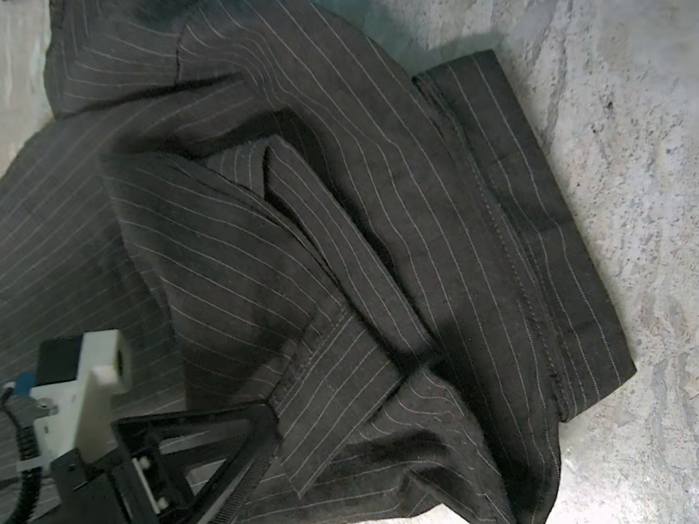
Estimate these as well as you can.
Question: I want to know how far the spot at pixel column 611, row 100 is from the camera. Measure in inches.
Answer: 9.4

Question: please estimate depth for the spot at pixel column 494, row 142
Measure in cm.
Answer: 24.7

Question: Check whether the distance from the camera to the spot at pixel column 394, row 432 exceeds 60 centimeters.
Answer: No.

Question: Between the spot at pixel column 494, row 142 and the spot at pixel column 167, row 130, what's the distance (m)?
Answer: 0.223

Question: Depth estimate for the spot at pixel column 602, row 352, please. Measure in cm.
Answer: 23.0

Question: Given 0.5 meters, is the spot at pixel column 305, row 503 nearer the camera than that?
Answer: Yes.

